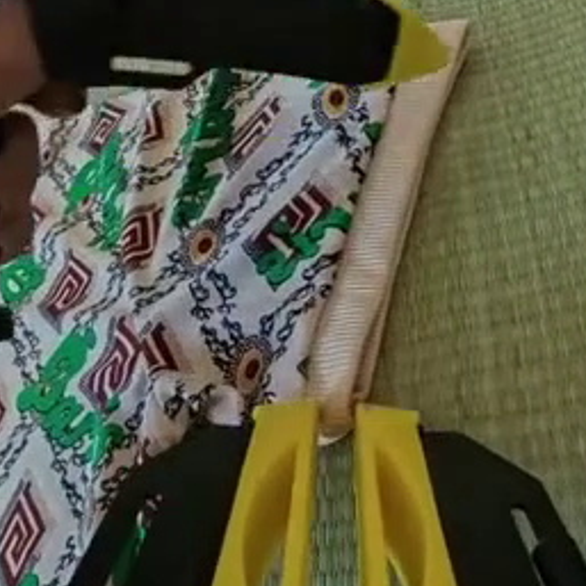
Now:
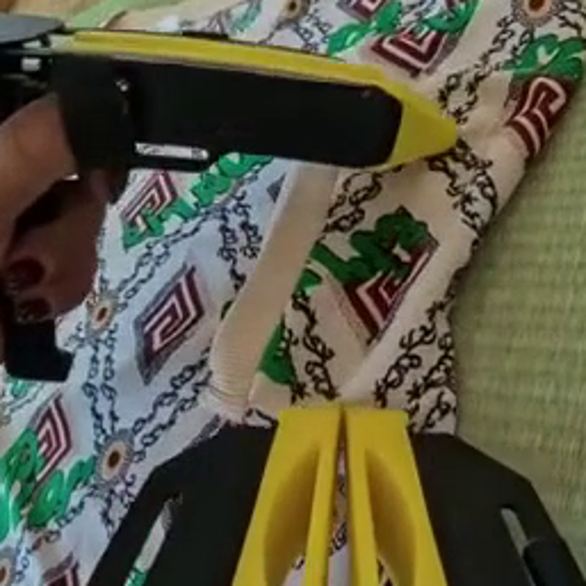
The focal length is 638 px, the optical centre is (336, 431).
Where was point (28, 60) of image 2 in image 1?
moved
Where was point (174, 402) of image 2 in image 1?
out of view
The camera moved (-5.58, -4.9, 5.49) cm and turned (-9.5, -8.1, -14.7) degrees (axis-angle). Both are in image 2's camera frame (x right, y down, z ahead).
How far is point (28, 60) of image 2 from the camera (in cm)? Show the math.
In image 1: it moved, so can't triangulate
Depth by eye ≈ 14.6 cm
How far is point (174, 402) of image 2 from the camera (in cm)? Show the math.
In image 1: out of view, so can't triangulate
Depth by eye ≈ 24.4 cm
